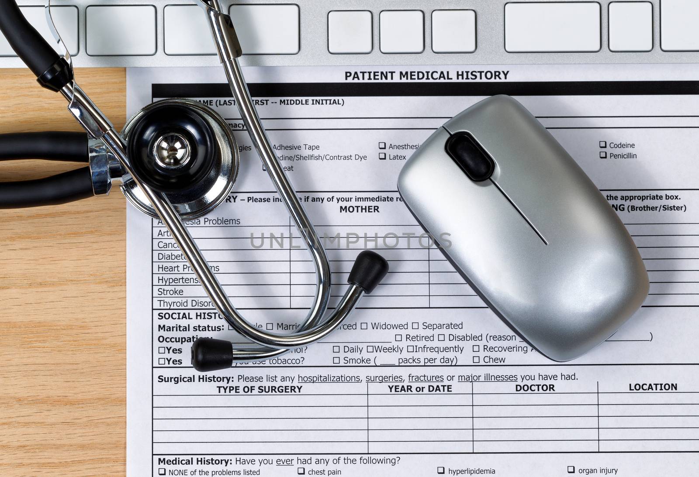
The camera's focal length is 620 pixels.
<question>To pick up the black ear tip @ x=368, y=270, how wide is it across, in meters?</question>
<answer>To grasp the black ear tip @ x=368, y=270, the gripper must open about 0.012 m.</answer>
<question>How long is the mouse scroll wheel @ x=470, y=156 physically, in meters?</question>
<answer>The maximum extent of the mouse scroll wheel @ x=470, y=156 is roughly 0.019 m.</answer>
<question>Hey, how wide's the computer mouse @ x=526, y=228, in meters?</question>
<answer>To fit around the computer mouse @ x=526, y=228, the fingers should spread 0.054 m.</answer>
